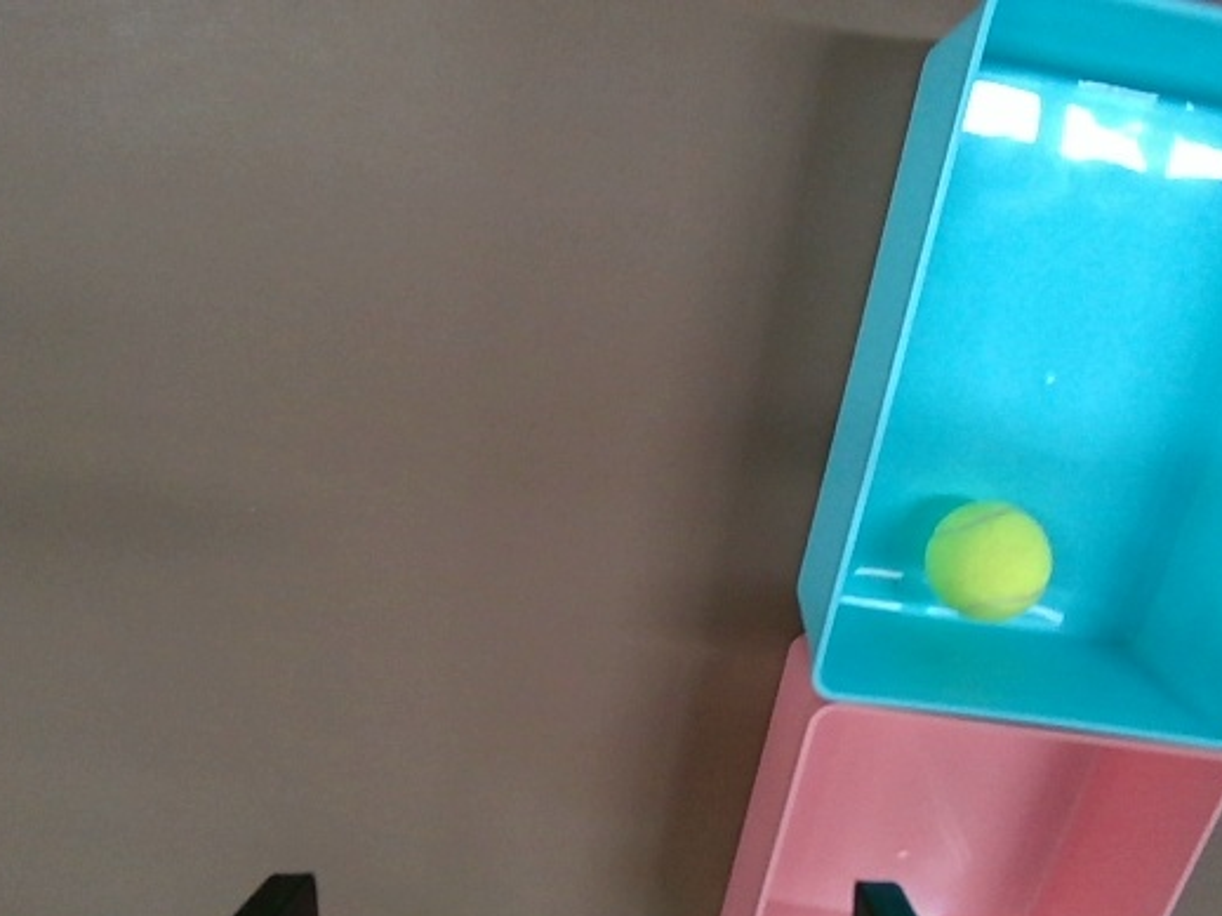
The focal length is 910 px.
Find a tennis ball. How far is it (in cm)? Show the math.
Pixel: (990, 552)
Edge pixels: (926, 561), (1051, 561)
Size in pixels = 1051 - 926 = 125 px
True size: about 6.4 cm
Depth = focal length * true size / size in pixels = 910 * 6.4 / 125 = 46.6 cm
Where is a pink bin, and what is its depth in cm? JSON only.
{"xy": [1041, 848], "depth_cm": 62.8}
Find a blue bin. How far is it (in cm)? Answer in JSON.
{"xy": [1131, 335], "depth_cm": 49.6}
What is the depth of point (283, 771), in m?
0.577
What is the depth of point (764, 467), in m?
0.514
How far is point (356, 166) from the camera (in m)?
0.445
